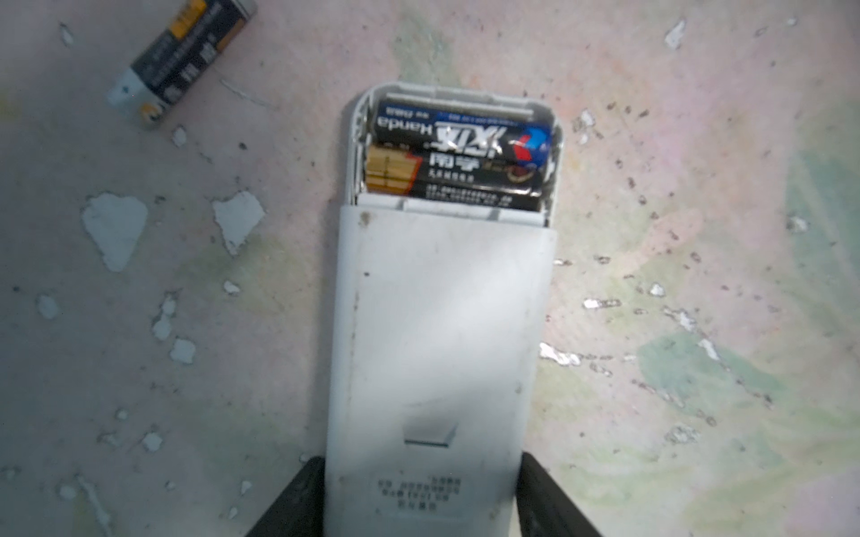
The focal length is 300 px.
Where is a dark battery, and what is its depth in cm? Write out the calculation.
Position in the image: (497, 138)
Endpoints: (373, 119), (549, 148)
Span in the image = √((549 - 373)² + (148 - 119)²) = 178 px
True span ≈ 4.3 cm
Distance = focal length × true span / span in the image = 300 × 4.3 / 178 = 7.2 cm
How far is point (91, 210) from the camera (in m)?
0.086
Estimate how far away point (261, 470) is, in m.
0.098
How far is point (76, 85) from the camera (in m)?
0.081
